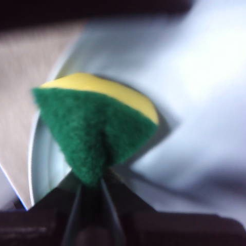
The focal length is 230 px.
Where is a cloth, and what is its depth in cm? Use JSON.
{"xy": [97, 123], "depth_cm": 12.1}
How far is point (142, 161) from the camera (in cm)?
16.6
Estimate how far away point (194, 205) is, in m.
0.157
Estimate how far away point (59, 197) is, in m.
0.089
